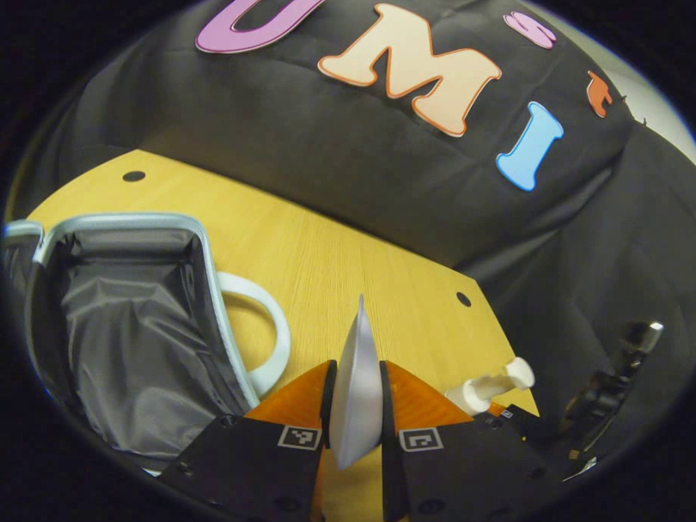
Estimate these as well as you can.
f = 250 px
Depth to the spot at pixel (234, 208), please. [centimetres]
43.2 cm or so.

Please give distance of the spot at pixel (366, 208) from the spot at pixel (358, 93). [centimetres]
Best guess: 29.0 cm.

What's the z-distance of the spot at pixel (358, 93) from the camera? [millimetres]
About 358 mm.

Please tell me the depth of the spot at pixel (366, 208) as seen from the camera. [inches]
The camera is 21.4 in from the spot at pixel (366, 208).

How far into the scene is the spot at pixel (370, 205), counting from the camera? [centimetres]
Maybe 53.7 cm.

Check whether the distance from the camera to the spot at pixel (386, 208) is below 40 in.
yep

